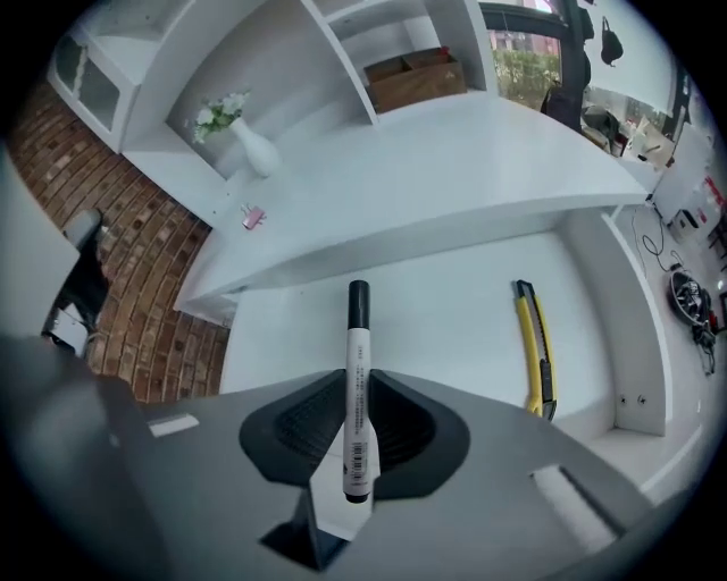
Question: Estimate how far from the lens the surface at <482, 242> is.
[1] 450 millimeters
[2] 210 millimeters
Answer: [2]

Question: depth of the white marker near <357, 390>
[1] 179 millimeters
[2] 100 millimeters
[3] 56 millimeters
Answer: [2]

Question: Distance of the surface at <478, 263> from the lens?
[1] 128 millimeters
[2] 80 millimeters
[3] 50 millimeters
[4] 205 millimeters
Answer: [4]

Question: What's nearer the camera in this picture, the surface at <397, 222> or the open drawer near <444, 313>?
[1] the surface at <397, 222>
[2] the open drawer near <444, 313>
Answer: [1]

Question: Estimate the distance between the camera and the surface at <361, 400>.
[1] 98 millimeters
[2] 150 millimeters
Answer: [1]

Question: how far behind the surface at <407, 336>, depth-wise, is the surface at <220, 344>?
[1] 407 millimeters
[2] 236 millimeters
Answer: [1]

